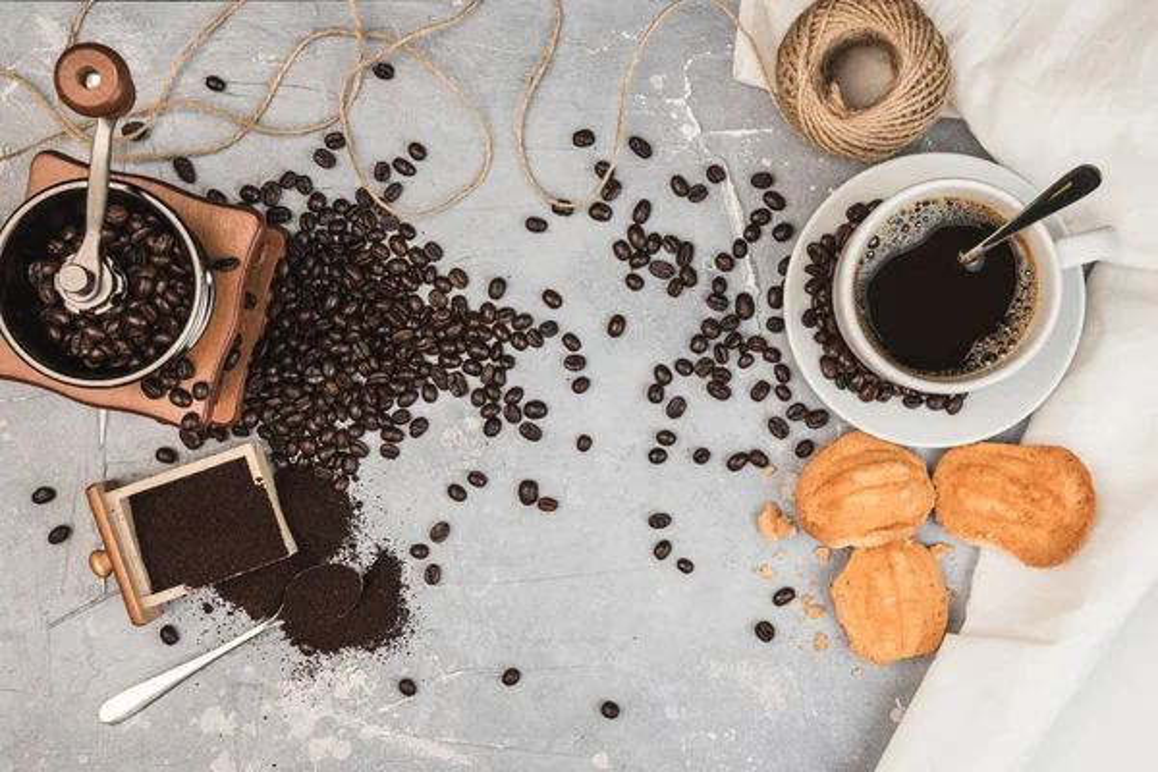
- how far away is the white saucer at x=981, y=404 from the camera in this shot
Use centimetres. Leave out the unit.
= 73.6
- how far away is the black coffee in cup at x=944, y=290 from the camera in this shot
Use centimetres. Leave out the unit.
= 70.9
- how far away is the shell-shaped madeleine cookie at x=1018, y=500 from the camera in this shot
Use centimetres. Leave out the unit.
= 74.5
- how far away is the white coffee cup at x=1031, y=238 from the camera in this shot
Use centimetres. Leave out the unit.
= 68.1
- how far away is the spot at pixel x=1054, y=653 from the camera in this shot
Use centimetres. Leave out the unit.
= 73.9
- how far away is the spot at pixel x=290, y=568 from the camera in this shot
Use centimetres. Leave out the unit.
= 77.9
